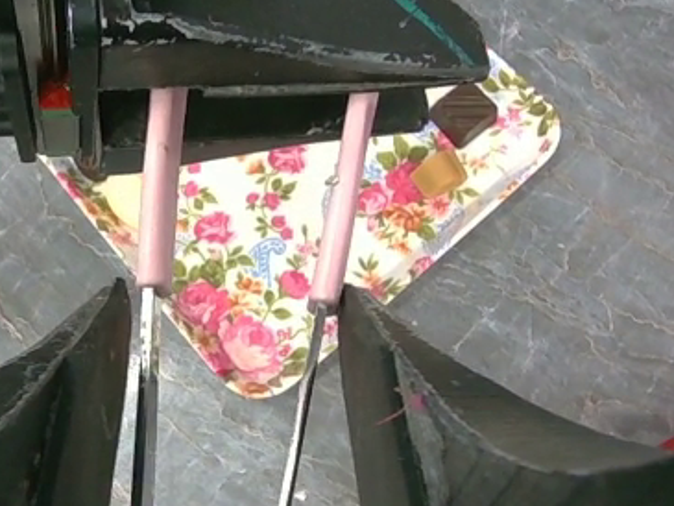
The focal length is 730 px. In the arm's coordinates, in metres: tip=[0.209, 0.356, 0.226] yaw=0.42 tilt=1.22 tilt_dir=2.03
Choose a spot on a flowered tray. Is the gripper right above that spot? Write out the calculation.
Flowered tray: pixel (252, 211)
Where the gripper would land: (280, 396)
Error right in the picture ~ -0.012 m
Error up in the picture ~ 0.093 m
Picture right, in the arm's axes = (cos(yaw), sin(yaw)) = (cos(0.42), sin(0.42)) = (0.913, 0.408)
Picture up, in the arm's axes = (-sin(yaw), cos(yaw)) = (-0.408, 0.913)
Move = error right * picture right + error up * picture up = -0.012 * (0.913, 0.408) + 0.093 * (-0.408, 0.913) = (-0.049, 0.080) m
Goal = tip + move = (0.209, 0.356) + (-0.049, 0.080) = (0.160, 0.436) m
Length of the move = sqrt((-0.049)**2 + 0.080**2) = 0.094 m
Lined up (within 0.02 m)? 0.094 >= 0.02, so no
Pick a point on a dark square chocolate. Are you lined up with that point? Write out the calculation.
Dark square chocolate: pixel (464, 111)
Where the gripper would land: (280, 396)
Error right in the picture ~ 0.096 m
Error up in the picture ~ 0.134 m
Picture right, in the arm's axes = (cos(yaw), sin(yaw)) = (cos(0.42), sin(0.42)) = (0.913, 0.408)
Picture up, in the arm's axes = (-sin(yaw), cos(yaw)) = (-0.408, 0.913)
Move = error right * picture right + error up * picture up = 0.096 * (0.913, 0.408) + 0.134 * (-0.408, 0.913) = (0.033, 0.162) m
Goal = tip + move = (0.209, 0.356) + (0.033, 0.162) = (0.242, 0.518) m
Length of the move = sqrt(0.033**2 + 0.162**2) = 0.165 m
Lined up (within 0.02 m)? 0.165 >= 0.02, so no
